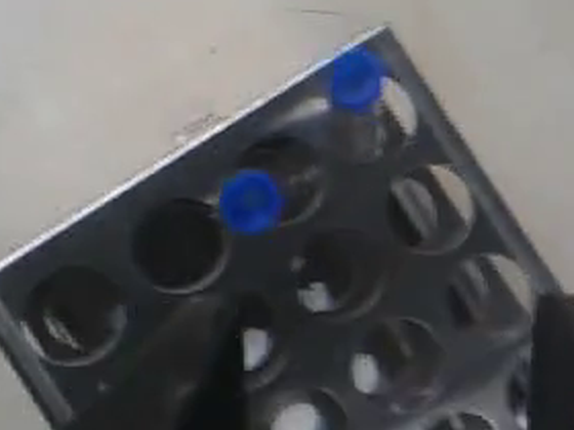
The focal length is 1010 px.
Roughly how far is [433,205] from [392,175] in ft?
0.04

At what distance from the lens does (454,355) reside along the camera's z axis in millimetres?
233

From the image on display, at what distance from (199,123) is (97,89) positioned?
32 millimetres

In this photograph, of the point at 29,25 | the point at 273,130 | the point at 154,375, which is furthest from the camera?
the point at 29,25

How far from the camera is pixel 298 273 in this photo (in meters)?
0.23

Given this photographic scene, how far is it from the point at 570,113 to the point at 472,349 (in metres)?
0.12

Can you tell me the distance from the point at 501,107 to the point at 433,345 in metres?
0.12

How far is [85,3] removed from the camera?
12.37 inches

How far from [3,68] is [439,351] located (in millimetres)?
161

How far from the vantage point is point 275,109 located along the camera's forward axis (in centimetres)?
22.9

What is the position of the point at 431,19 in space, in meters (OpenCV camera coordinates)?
(0.047, -0.064, 0.323)

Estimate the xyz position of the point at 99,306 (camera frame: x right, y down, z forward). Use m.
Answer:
(-0.040, 0.019, 0.227)

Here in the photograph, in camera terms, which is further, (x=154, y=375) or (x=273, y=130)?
(x=273, y=130)

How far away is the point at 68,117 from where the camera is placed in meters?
0.31

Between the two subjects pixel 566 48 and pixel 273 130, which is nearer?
pixel 273 130

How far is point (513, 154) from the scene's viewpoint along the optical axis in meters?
0.32

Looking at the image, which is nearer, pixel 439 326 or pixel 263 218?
pixel 263 218

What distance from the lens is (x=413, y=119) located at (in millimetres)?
233

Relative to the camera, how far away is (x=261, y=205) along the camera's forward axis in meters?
0.20

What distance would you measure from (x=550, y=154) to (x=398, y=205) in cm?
11.1

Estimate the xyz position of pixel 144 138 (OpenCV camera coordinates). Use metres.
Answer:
(-0.043, -0.024, 0.314)

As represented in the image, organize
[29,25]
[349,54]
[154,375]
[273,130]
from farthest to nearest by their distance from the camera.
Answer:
[29,25] → [273,130] → [349,54] → [154,375]

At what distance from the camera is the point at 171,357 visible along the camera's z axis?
10.2cm
